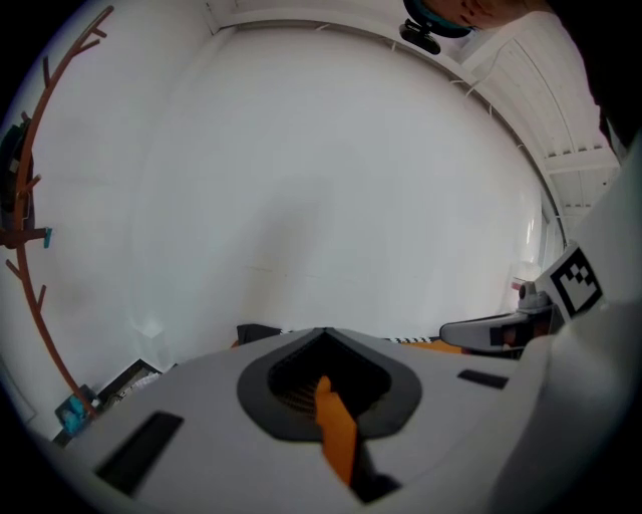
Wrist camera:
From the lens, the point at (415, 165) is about 618 mm away.
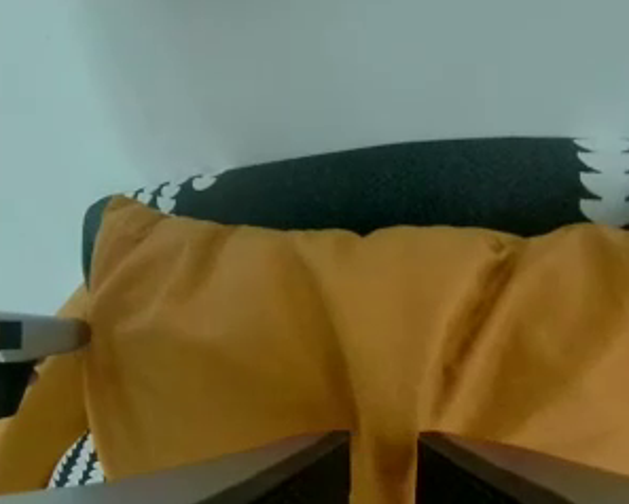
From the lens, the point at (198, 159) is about 365 mm away.
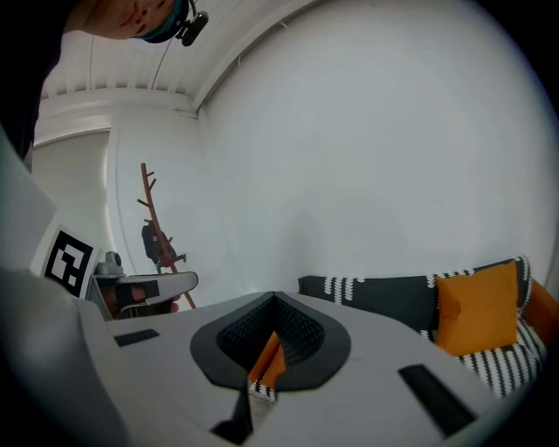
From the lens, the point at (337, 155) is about 599 mm away.
